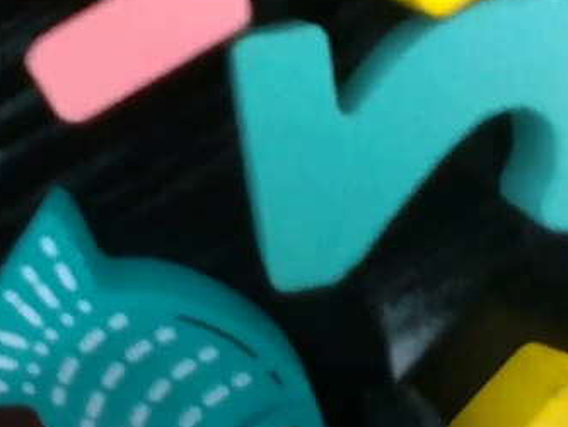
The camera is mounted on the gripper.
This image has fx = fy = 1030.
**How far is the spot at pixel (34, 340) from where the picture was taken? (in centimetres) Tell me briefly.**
Roughly 10.3 cm from the viewpoint.

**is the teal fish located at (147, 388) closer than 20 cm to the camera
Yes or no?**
yes

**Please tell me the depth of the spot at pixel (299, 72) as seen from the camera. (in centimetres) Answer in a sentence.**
I'd say 9.9 cm.

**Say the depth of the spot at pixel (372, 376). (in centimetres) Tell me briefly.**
Around 11.8 cm.

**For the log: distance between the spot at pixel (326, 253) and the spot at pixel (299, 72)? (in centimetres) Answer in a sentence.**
They're about 1.8 cm apart.

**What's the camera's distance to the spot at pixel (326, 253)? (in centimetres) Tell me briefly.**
Estimated at 10.4 cm.

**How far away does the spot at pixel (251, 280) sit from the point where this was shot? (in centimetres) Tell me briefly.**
Estimated at 11.4 cm.

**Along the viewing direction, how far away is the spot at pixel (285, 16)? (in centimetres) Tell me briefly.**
Around 10.7 cm.

